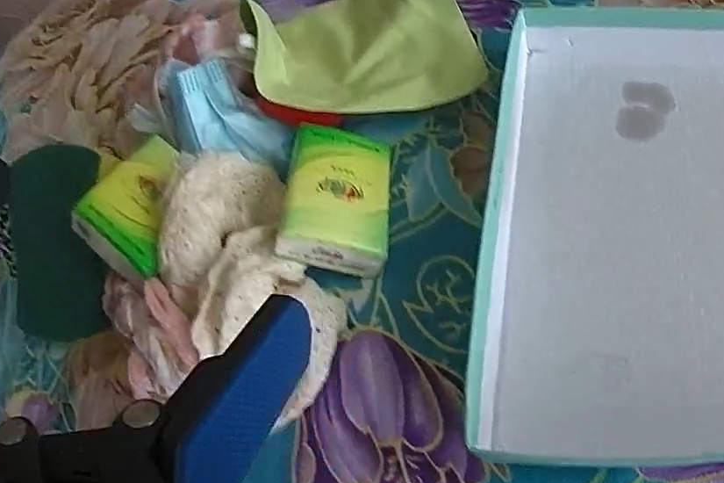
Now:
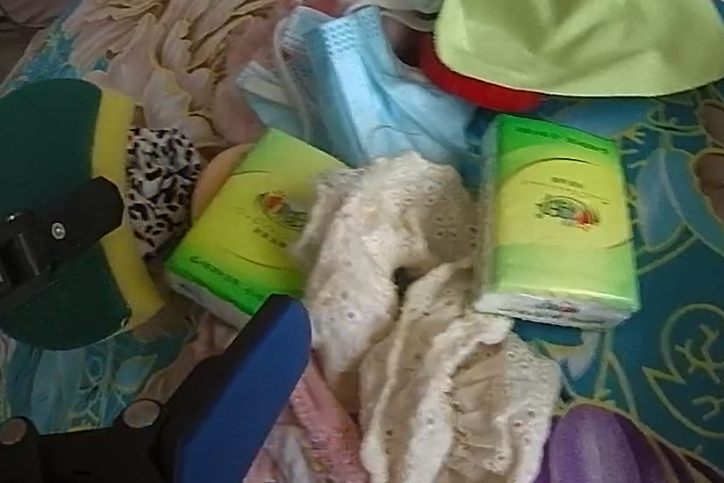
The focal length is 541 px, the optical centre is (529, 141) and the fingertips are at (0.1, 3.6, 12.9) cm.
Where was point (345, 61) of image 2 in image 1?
[193, 99]
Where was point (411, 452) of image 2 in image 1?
[222, 336]
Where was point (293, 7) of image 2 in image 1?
[166, 59]
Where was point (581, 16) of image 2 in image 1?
[373, 52]
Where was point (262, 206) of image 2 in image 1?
[140, 184]
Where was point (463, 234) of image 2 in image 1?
[276, 210]
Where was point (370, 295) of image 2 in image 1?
[199, 234]
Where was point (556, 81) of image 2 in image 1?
[344, 102]
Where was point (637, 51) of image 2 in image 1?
[411, 75]
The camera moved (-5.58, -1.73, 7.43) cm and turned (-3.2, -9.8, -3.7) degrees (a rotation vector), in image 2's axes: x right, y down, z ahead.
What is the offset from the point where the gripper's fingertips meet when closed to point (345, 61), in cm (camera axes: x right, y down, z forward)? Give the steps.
Same point in image 1: (193, 99)
Lens distortion: too large to triangulate
Depth by eye ~ 17.3 cm
Right of the camera ~ -6.2 cm
Down from the camera ~ -2.7 cm
Offset = (right, down, depth) - fingertips = (-6.2, -2.7, 17.3) - (0.1, 3.6, 12.9) = (-6.3, -6.3, 4.4) cm
Would closing now pinch that exact spot? no
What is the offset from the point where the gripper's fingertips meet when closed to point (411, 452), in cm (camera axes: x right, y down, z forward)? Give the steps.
Same point in image 1: (222, 336)
Lens distortion: large, but it has little effect on this depth
Without the rotation = (222, 336) rotated by (3.2, 9.8, 3.7) degrees = (329, 274)
Parallax in y = 274 - 452 = -178 px
Pixels from centre = 274 - 141 = 133 px
Depth = (focal length * move down - pixels from centre * move ahead) / parallax = (541 * (-1.73) - 133 * 7.43) / (-178) = (-935.93 - 988.19) / (-178) = -1924.12 / (-178) = 10.8 cm
Right of the camera ~ -2.7 cm
Down from the camera ~ 7.2 cm
Offset = (right, down, depth) - fingertips = (-2.7, 7.2, 10.8) - (0.1, 3.6, 12.9) = (-2.8, 3.6, -2.1) cm
Would closing now pinch that exact spot? no
